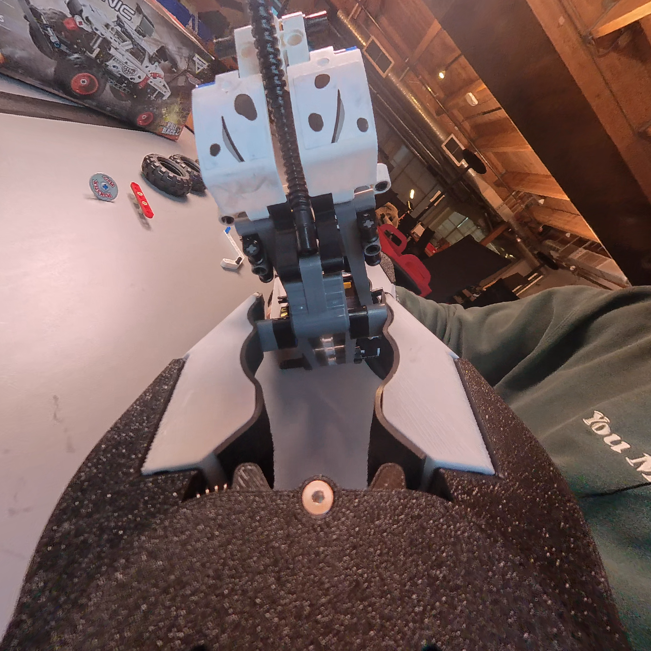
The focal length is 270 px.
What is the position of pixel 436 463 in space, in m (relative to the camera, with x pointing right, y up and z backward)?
(0.025, -0.031, -0.062)

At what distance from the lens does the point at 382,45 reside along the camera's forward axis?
4885 mm

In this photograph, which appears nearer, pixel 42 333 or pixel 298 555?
pixel 298 555

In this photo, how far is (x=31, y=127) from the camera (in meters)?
0.26

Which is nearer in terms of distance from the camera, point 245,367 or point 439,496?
point 439,496

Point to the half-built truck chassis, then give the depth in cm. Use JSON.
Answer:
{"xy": [306, 246], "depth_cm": 9.3}

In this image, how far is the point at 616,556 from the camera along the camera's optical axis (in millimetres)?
188

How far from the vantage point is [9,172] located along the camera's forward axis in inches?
8.35

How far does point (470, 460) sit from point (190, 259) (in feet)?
1.00

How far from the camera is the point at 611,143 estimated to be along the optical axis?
3.00m

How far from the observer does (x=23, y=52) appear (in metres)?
0.28

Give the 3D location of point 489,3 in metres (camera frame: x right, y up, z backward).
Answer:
(1.645, 3.238, -2.747)

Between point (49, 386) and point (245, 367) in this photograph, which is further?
point (49, 386)

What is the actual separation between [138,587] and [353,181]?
0.345 ft

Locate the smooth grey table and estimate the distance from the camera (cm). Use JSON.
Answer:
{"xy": [88, 299], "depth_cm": 18.7}

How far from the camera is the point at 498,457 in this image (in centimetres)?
6.3

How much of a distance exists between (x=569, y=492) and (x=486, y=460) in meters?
0.02

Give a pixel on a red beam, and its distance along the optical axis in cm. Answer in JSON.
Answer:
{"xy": [142, 199], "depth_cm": 28.4}

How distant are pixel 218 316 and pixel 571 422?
359 mm

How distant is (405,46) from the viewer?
4.71m
